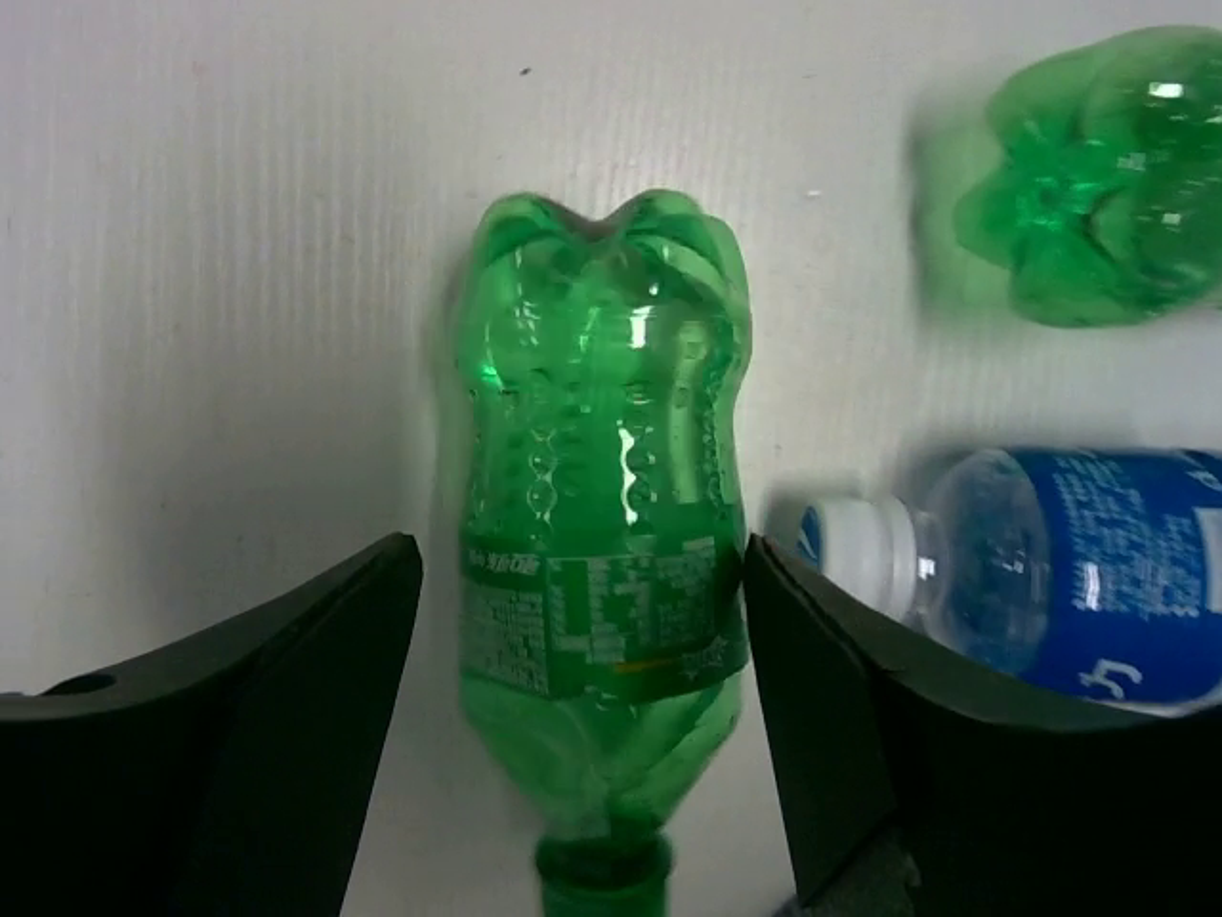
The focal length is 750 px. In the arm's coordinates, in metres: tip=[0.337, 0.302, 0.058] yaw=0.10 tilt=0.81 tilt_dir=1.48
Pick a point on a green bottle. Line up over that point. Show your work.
Green bottle: pixel (602, 440)
Where the gripper would land: (579, 553)
Error right in the image ≈ 0.002 m
Error up in the image ≈ 0.024 m
Image right, in the arm's axes = (cos(yaw), sin(yaw)) = (cos(0.10), sin(0.10)) = (0.995, 0.100)
Image up, in the arm's axes = (-sin(yaw), cos(yaw)) = (-0.100, 0.995)
Move = error right × image right + error up × image up = 0.002 × (0.995, 0.100) + 0.024 × (-0.100, 0.995) = (0.000, 0.024) m
Target = tip + move = (0.337, 0.302) + (0.000, 0.024) = (0.337, 0.326) m
Distance to move = √(0.000² + 0.024²) = 0.024 m
Lined up before moving (within 0.02 m)? 0.024 ≥ 0.02, so no
